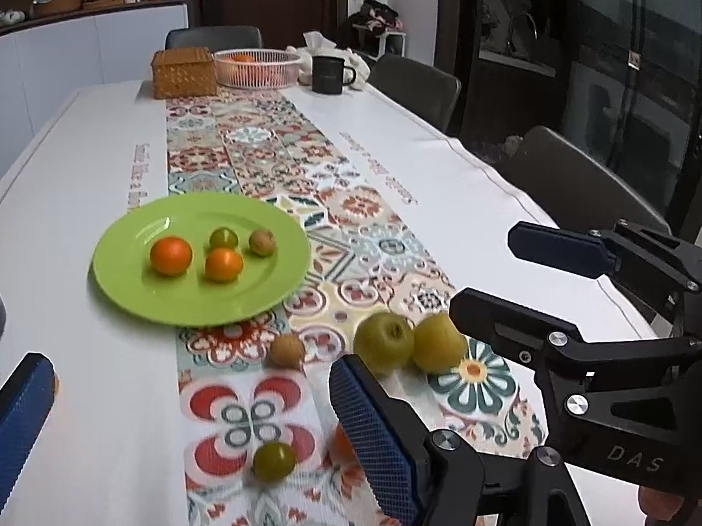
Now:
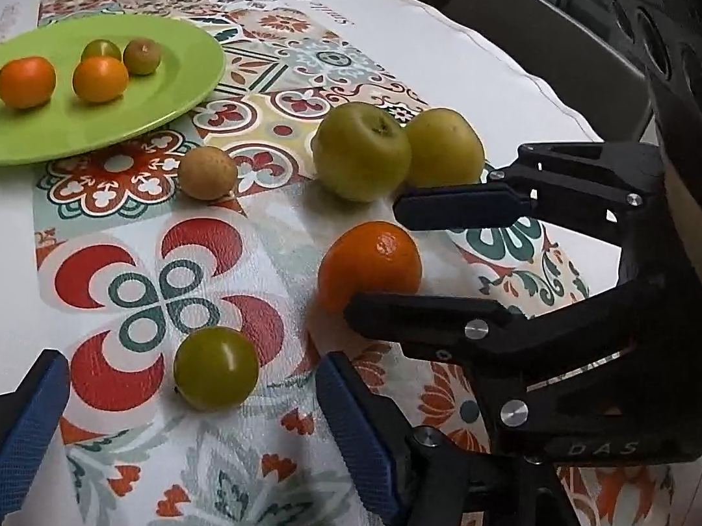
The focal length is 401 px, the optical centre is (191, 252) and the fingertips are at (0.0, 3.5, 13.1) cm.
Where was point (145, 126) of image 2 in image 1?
[253, 313]
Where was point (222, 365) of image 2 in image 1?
[277, 459]
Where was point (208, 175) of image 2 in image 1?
[288, 354]
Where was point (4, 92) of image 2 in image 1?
[156, 263]
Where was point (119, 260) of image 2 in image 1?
[228, 395]
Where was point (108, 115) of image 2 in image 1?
[227, 292]
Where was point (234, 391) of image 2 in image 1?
[281, 473]
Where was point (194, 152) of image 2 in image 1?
[281, 336]
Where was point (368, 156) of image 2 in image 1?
[382, 351]
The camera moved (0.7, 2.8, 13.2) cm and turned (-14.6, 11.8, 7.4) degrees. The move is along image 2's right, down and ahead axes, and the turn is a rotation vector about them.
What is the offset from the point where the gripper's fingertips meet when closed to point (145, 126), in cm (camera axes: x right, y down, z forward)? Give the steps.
In image 1: (253, 313)
Lens distortion: too large to triangulate
Depth by eye ≈ 19.6 cm
Right of the camera ≈ -2.4 cm
Down from the camera ≈ -6.4 cm
From the fingertips = (right, down, depth) - fingertips = (-2.4, -6.4, 19.6) - (0.0, 3.5, 13.1) = (-2.4, -9.9, 6.5) cm
Would the fingertips close on that exact spot? no
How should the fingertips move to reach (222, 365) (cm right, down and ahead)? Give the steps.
In image 1: (277, 459)
Lens distortion: too large to triangulate
Depth by eye ≈ 11.7 cm
Right of the camera = (x - centre x) × depth / focal length = (222 - 191) × 11.7 / 401 = 0.9 cm
Down from the camera = (y - centre y) × depth / focal length = (365 - 252) × 11.7 / 401 = 3.3 cm
From the fingertips = (right, down, depth) - fingertips = (0.9, 3.3, 11.7) - (0.0, 3.5, 13.1) = (0.9, -0.2, -1.4) cm
Would the fingertips close on that exact spot? yes
